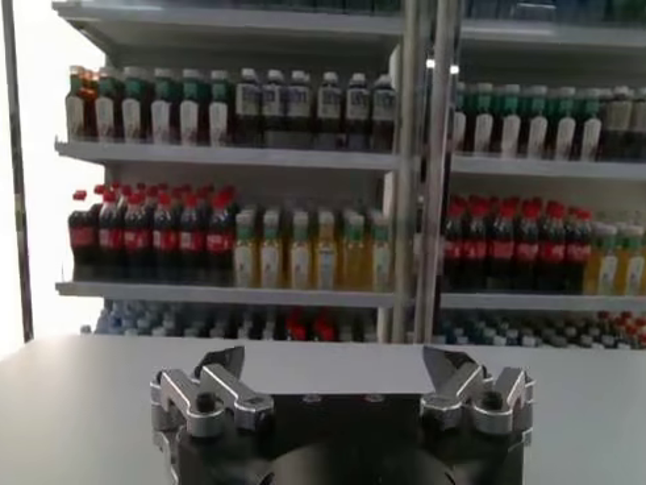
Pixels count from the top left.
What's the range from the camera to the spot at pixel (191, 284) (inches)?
44.4
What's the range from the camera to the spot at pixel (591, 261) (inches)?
47.6
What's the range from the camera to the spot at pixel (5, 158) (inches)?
66.1
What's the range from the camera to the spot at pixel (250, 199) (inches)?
55.6
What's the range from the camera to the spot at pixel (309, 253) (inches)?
44.9
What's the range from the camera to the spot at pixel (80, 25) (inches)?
45.2
